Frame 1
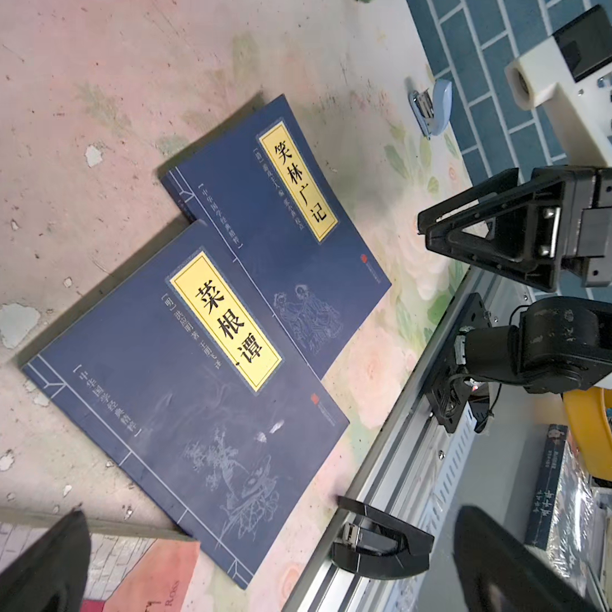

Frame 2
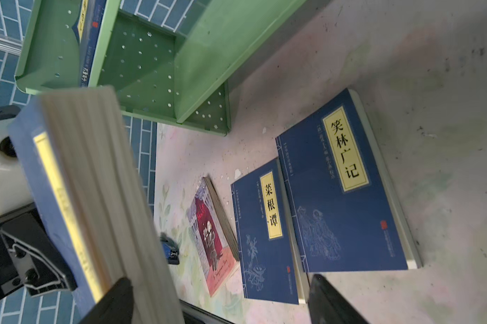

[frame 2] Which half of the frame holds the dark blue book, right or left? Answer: right
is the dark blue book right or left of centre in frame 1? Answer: left
